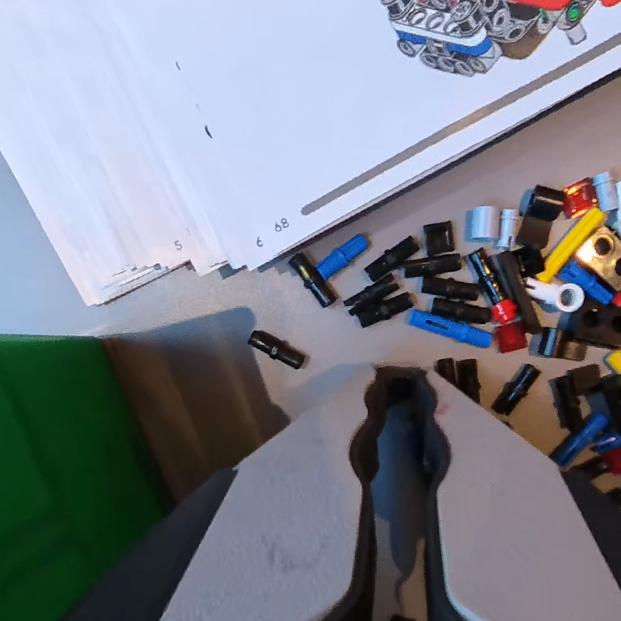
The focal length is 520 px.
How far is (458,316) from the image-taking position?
14.5 cm

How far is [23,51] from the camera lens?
0.163 m

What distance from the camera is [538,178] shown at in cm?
14.5

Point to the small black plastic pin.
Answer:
(398, 388)

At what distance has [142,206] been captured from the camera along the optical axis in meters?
0.155

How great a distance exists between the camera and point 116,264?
0.532ft

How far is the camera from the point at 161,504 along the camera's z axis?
0.159 m

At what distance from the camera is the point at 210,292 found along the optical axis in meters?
0.163
